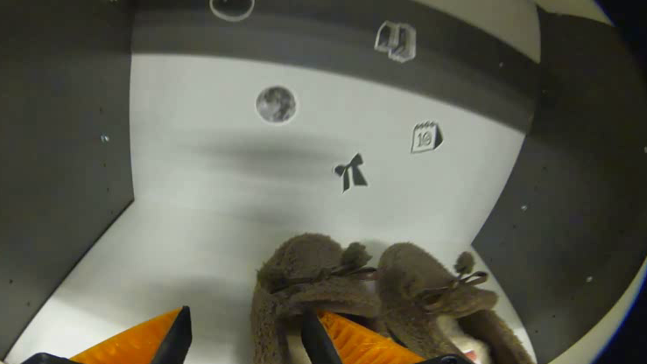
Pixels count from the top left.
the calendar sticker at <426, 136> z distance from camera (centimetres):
28.5
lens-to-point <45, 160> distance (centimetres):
11.4
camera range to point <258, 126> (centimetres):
26.3
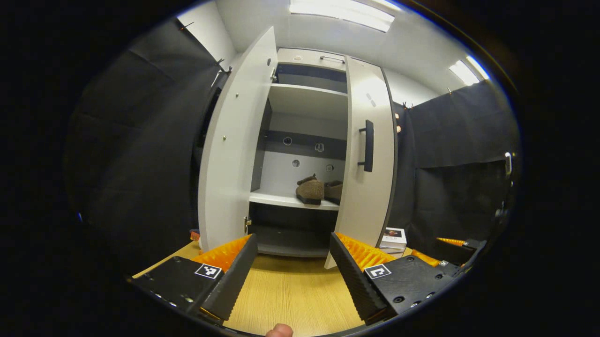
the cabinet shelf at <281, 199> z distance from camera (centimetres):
49.2
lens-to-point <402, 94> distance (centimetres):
126.1
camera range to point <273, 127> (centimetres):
72.2
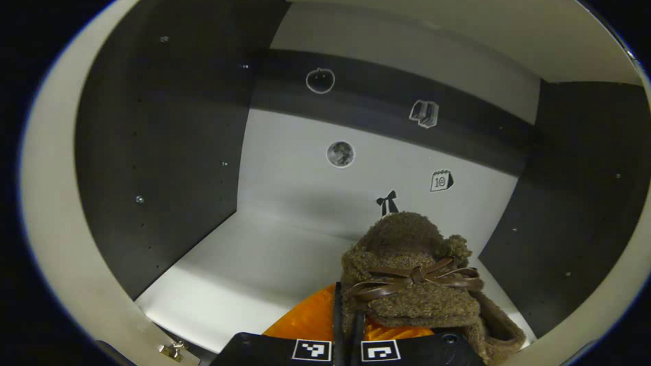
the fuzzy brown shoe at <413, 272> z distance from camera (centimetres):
11.3
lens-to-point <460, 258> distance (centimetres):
11.8
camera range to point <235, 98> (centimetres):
24.8
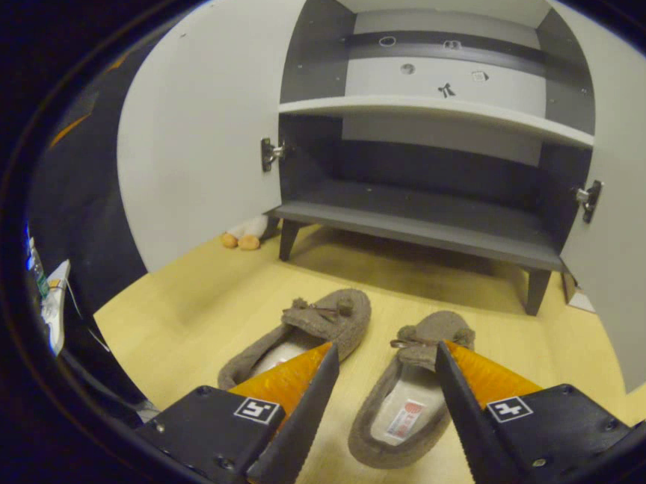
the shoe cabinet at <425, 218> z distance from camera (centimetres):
32.7
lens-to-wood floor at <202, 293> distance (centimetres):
37.7
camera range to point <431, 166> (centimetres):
46.8
